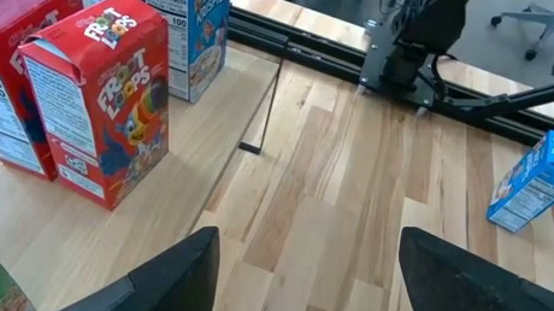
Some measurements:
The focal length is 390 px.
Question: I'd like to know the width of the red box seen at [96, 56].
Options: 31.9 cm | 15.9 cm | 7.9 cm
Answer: 7.9 cm

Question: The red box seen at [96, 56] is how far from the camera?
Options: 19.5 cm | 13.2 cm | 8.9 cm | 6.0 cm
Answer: 19.5 cm

